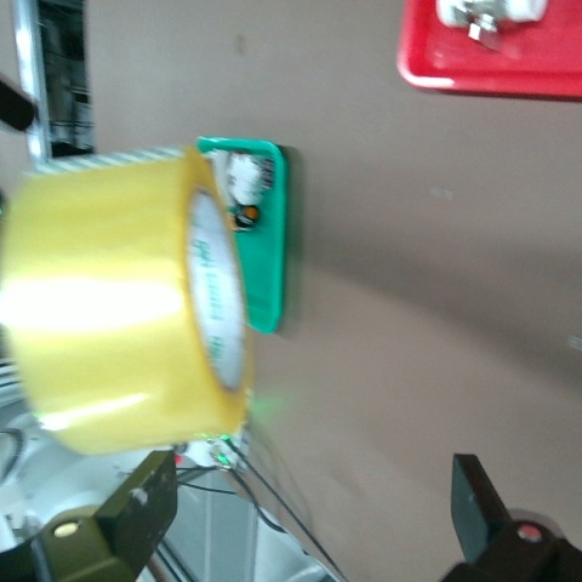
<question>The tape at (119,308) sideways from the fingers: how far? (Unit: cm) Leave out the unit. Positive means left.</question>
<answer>6.2</answer>
